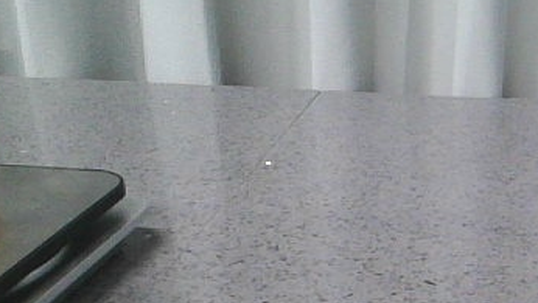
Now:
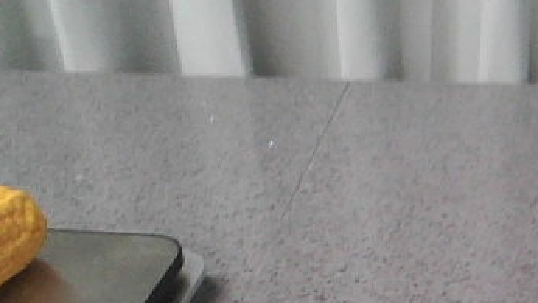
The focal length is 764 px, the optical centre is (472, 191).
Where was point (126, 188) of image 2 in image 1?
[73, 161]
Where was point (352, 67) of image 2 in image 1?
[324, 79]
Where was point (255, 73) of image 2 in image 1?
[223, 83]
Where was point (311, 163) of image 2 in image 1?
[274, 148]
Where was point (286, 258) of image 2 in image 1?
[240, 218]
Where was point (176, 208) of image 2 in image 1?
[124, 177]
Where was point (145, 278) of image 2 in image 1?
[78, 202]
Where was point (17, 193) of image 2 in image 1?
out of view
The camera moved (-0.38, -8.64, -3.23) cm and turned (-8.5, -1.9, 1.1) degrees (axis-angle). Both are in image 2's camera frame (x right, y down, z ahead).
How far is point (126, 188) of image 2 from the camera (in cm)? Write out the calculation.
Match in image 1: (73, 161)
Lens distortion: small
Without the rotation = (73, 161) rotated by (8.5, 1.9, -1.1) degrees = (97, 55)
Disparity in y = 55 - 188 = -133 px
Pixels from centre = 55 - 191 = -136 px
Depth = (focal length · move down - pixels from centre · move ahead) / disparity = (764 · (-8.64) - (-136) · (-3.23)) / (-133) = (-6600.96 - 439.28) / (-133) = -7040.24 / (-133) = 52.9 cm
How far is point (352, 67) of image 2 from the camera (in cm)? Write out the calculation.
Match in image 1: (324, 79)
Lens distortion: small
Without the rotation = (324, 79) rotated by (8.5, 1.9, -1.1) degrees = (342, -36)
Disparity in y = -36 - 67 = -103 px
Pixels from centre = -36 - 191 = -227 px
Depth = (focal length · move down - pixels from centre · move ahead) / disparity = (764 · (-8.64) - (-227) · (-3.23)) / (-103) = (-6600.96 - 733.21) / (-103) = -7334.17 / (-103) = 71.2 cm
